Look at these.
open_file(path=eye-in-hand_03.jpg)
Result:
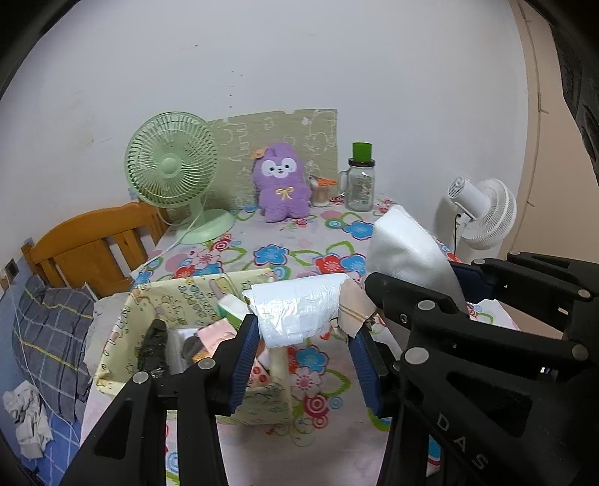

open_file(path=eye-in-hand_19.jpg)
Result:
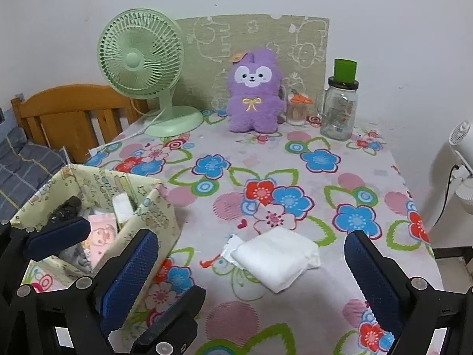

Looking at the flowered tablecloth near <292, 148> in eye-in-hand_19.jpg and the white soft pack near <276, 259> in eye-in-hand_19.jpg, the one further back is the flowered tablecloth.
